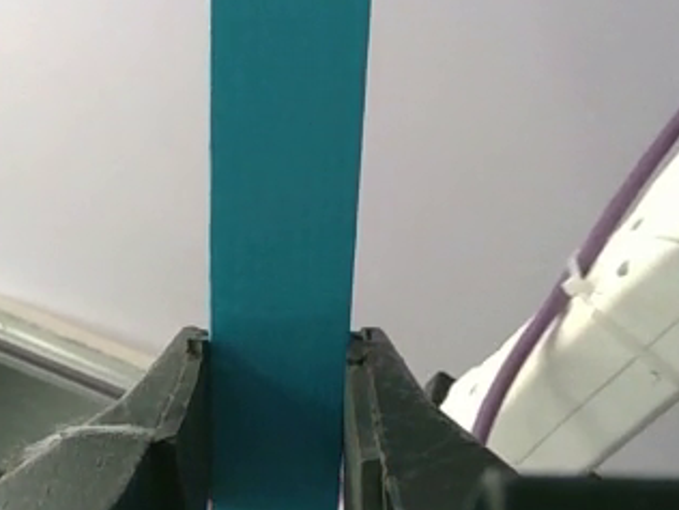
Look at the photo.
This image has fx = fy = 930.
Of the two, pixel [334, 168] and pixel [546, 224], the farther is pixel [546, 224].
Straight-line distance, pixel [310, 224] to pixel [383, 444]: 0.037 metres.
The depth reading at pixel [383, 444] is 0.097 metres.
